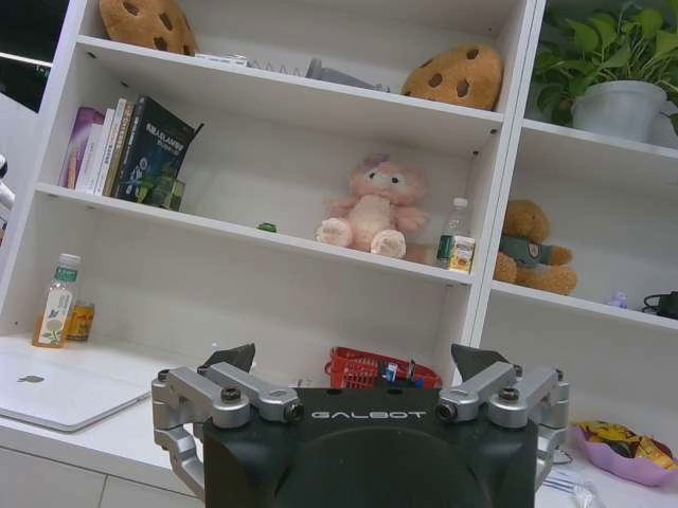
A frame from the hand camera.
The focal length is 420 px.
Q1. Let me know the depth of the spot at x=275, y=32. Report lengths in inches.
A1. It's about 45.0 inches away.

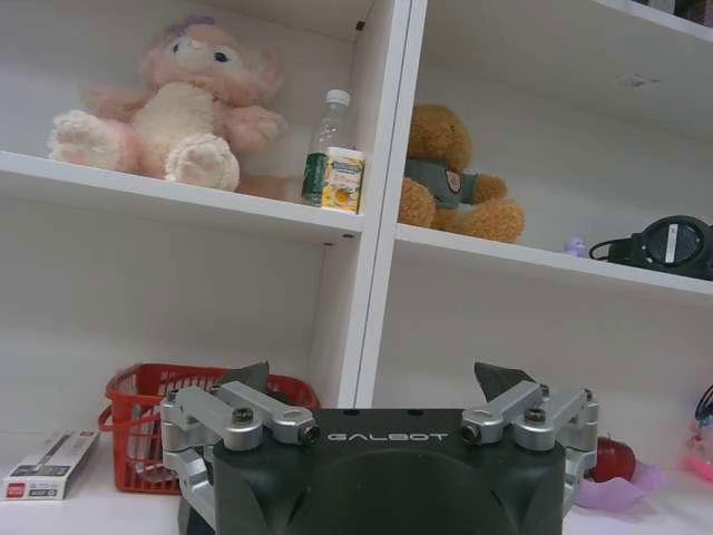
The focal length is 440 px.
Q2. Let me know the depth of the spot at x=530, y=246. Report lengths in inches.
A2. It's about 31.4 inches away.

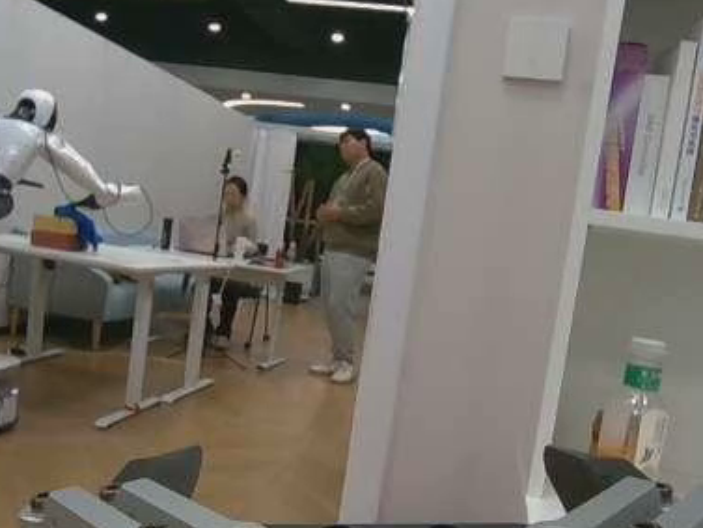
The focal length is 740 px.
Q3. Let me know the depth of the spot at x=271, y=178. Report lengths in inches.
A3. It's about 226.7 inches away.

